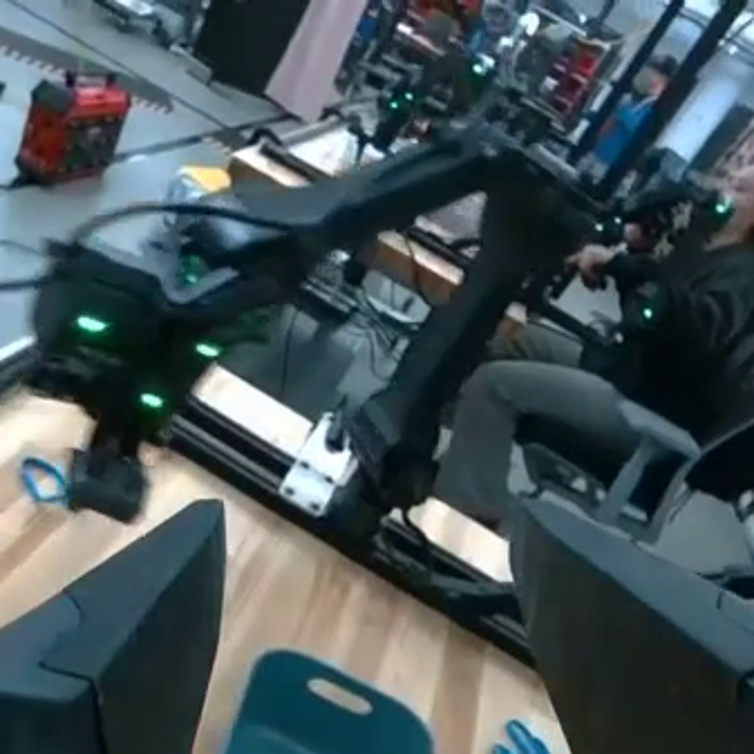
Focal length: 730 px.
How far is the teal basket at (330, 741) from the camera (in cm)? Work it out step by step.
Real size ≈ 14.1 cm
Edges: (233, 728), (426, 728)
Size in pixels = 426 - 233 = 193 px
Depth = focal length · real size / size in pixels = 730 · 14.1 / 193 = 53.3 cm
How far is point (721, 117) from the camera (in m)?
3.932
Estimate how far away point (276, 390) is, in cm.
248.9
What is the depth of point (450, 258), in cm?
183.5
